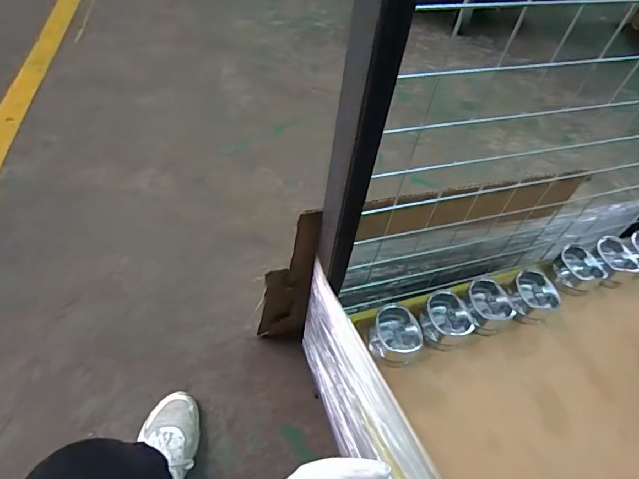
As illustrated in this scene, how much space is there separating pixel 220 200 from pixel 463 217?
27.23 inches

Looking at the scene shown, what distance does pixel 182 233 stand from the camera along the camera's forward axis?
1026 mm

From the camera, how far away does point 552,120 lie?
141.1 cm

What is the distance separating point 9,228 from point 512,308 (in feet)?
3.616

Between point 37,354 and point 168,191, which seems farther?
point 168,191

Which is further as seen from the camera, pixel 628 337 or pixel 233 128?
pixel 233 128

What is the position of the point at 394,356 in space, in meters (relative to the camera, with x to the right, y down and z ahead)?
(0.108, 0.169, 0.622)

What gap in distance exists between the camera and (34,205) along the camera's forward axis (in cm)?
105.3

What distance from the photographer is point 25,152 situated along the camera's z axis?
1.181 meters

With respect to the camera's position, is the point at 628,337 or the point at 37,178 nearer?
the point at 628,337

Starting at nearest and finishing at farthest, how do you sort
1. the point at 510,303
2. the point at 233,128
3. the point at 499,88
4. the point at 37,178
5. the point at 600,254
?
the point at 510,303
the point at 600,254
the point at 37,178
the point at 233,128
the point at 499,88

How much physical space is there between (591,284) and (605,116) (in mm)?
846

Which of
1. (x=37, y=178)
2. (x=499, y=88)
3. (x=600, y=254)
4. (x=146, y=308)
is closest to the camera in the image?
(x=600, y=254)

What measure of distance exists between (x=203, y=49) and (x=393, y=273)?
1.237 meters

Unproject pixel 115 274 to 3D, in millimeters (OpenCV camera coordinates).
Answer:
(-441, 76, 936)

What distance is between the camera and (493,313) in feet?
2.192

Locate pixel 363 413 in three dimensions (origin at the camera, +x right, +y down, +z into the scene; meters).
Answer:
(0.054, 0.215, 0.531)

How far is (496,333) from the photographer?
0.682 meters

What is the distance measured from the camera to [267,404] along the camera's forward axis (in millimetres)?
832

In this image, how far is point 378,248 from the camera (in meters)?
0.583

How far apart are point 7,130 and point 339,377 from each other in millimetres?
1202

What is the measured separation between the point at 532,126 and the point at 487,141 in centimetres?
20.8

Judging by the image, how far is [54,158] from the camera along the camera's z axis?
1.173m
